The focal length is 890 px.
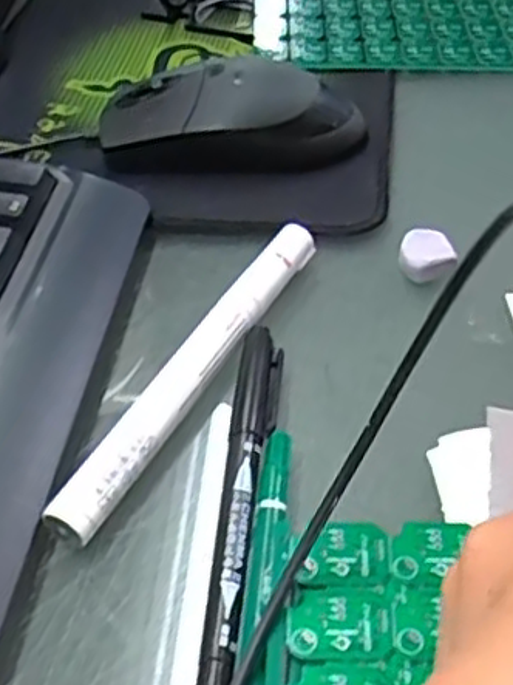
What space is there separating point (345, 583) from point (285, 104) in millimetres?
215

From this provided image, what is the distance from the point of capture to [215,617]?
23.7 centimetres

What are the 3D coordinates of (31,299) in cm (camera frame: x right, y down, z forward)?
(-7.7, -1.5, 31.3)

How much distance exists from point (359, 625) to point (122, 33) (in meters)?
0.367

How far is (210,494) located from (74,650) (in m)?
0.054

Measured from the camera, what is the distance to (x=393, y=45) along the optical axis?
1.498 feet

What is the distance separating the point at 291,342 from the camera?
0.312 metres

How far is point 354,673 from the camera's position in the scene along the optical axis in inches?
8.52

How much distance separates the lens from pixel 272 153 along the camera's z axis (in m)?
0.378

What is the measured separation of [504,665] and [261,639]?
3.80 inches

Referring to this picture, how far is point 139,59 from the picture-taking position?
463 mm

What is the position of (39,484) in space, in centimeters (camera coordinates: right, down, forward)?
(-6.2, 4.1, 26.6)

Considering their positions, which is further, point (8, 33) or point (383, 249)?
point (8, 33)

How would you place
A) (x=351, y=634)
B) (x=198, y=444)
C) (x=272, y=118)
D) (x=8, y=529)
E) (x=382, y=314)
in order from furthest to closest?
(x=272, y=118)
(x=382, y=314)
(x=198, y=444)
(x=8, y=529)
(x=351, y=634)

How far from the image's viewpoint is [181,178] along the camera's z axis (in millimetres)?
379

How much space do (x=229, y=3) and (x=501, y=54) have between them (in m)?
0.157

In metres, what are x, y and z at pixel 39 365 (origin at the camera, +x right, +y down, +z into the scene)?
(-0.070, 0.007, 0.296)

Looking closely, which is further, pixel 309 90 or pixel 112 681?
pixel 309 90

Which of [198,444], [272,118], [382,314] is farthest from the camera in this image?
[272,118]

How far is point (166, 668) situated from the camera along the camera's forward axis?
235 millimetres

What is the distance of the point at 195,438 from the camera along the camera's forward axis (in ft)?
0.933
